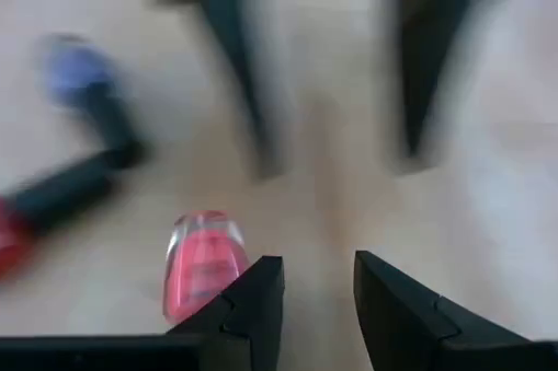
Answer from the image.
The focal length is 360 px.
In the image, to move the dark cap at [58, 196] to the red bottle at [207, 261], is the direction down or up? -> Down.
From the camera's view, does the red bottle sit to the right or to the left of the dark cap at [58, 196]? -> Right.
